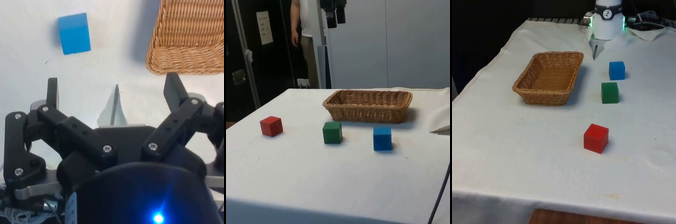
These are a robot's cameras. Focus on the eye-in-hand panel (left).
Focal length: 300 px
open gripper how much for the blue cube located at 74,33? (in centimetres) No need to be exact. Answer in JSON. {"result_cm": 5}
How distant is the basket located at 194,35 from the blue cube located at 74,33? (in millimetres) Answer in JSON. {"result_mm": 226}
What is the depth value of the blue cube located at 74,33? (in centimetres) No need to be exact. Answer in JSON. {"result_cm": 52}
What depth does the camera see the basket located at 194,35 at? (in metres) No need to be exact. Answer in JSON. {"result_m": 0.57}
